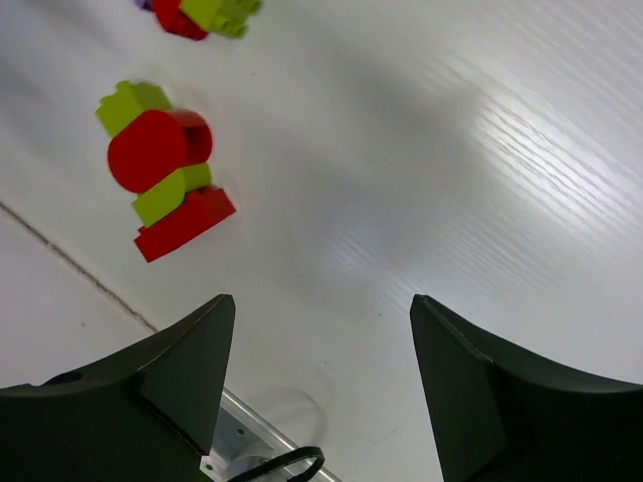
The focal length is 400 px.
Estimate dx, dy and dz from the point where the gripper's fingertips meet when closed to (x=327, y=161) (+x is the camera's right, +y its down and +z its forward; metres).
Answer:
(0.002, -0.073, 0.093)

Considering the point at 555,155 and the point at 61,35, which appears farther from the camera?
the point at 61,35

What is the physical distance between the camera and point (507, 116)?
208 millimetres

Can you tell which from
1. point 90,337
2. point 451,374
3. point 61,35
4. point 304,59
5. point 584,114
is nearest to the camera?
point 451,374

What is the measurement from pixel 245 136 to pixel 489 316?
19.1 centimetres

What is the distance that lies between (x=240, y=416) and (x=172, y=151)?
217mm

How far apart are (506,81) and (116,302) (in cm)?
32.2

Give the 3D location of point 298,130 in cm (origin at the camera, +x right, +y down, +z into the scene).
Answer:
(-1.8, -7.1, 24.1)

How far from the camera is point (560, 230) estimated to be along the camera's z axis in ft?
0.716

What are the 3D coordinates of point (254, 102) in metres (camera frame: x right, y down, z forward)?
(-0.046, -0.088, 0.243)

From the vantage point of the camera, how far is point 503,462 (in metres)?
0.075

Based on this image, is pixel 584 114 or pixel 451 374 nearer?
pixel 451 374

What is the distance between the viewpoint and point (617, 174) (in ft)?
0.664

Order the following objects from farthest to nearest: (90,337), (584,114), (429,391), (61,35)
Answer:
(90,337)
(61,35)
(584,114)
(429,391)

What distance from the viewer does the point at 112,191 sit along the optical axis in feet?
0.962

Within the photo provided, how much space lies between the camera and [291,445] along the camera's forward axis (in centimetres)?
32.4

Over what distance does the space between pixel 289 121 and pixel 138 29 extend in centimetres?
11.5

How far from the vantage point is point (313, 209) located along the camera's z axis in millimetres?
254

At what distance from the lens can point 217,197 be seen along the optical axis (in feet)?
0.848

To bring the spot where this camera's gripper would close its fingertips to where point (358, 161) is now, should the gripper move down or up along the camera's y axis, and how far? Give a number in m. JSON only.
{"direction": "up", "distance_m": 0.072}

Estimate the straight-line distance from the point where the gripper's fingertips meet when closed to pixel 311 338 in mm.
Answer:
145

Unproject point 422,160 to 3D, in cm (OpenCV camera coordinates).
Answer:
(5.4, -4.9, 22.7)

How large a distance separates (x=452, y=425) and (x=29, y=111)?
35.0cm

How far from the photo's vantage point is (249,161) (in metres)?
0.256

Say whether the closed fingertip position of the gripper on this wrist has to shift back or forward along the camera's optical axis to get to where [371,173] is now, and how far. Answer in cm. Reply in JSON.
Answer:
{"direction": "forward", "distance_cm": 8.8}

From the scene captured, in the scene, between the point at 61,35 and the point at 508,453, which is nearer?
the point at 508,453

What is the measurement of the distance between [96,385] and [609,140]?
0.238 meters
